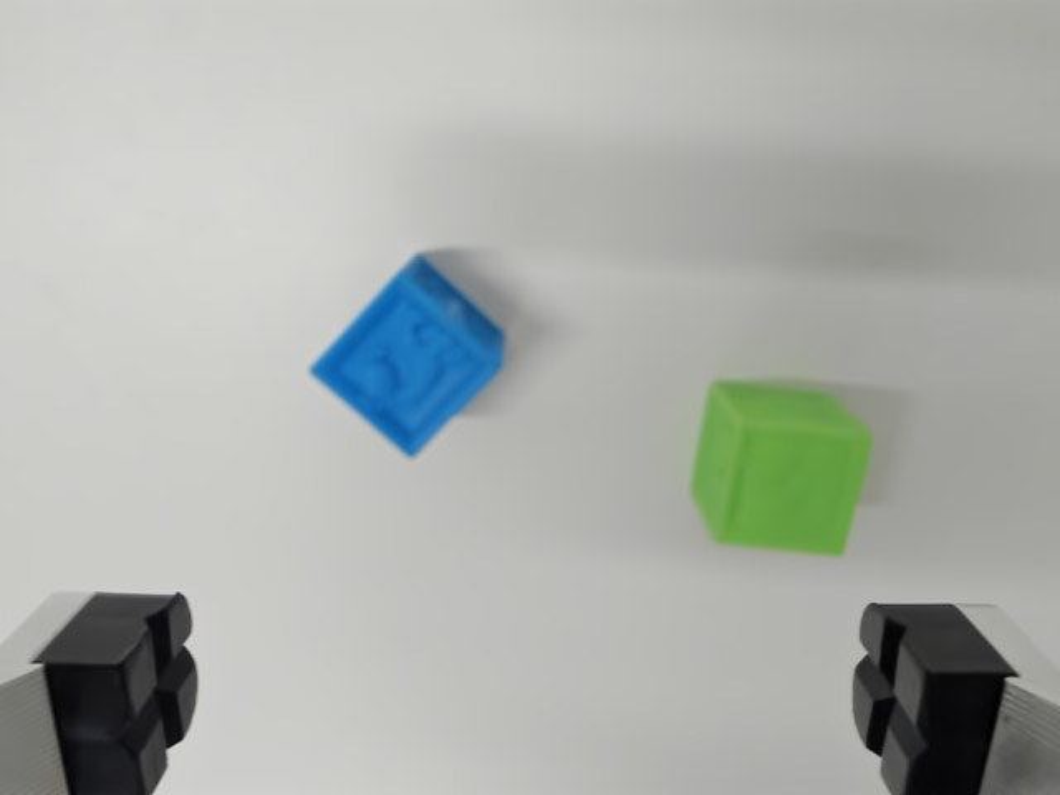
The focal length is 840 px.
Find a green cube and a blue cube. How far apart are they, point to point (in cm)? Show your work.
Green cube: at (782, 459), depth ≈ 33.7 cm
Blue cube: at (421, 351), depth ≈ 32.8 cm
Difference across the image ≈ 15.0 cm
Depth difference = 33.7 - 32.8 = 0.9 cm
Straight-line distance = √(difference across the image² + depth difference²) = √(15.0² + 0.9²) = 15.0 cm
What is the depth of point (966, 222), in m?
0.362
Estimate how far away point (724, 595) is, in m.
0.411
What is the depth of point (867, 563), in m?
0.407
